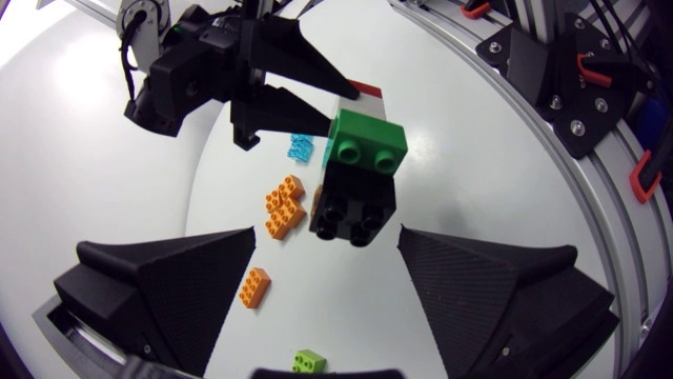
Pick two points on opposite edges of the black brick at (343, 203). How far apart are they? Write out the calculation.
True size ~ 3.2 cm
Edges: (318, 197), (390, 216)
Size in pixels = sqrt((390 - 318)**2 + (216 - 197)**2) = 74 px
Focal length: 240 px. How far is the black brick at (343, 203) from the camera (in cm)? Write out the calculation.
Depth = focal length * true size / size in pixels = 240 * 3.2 / 74 = 10.4 cm
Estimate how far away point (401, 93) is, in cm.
30.0
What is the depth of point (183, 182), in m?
0.824
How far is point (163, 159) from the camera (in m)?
0.790
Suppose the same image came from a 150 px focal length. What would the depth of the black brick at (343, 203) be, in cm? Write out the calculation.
Depth = focal length * true size / size in pixels = 150 * 3.2 / 74 = 6.5 cm
